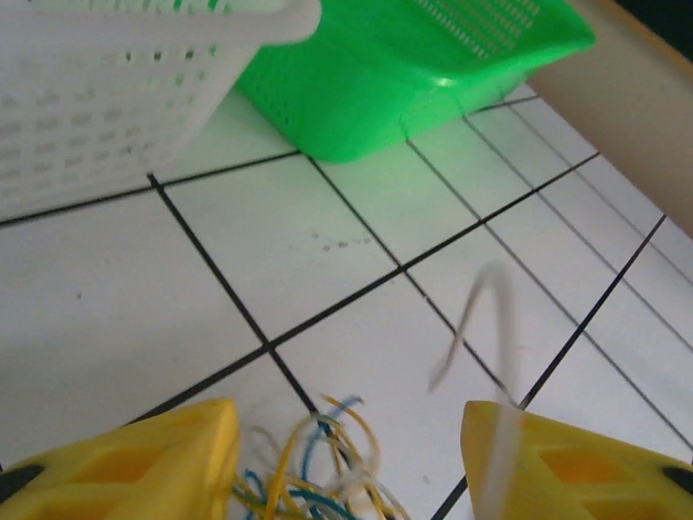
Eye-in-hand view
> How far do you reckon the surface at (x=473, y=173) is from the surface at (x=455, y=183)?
0.032m
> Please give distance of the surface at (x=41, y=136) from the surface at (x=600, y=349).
0.332m
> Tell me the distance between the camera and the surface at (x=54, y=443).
0.141m
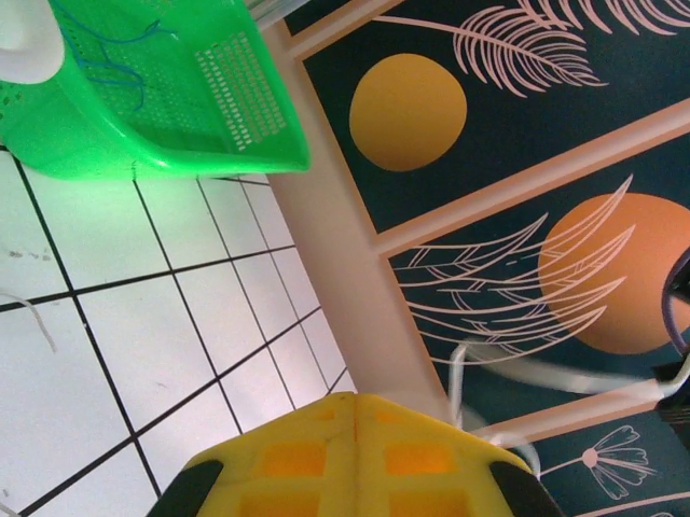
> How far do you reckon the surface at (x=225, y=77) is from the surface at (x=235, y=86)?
0.018m
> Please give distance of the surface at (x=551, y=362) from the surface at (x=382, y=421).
0.655m
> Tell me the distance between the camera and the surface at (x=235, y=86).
0.546m
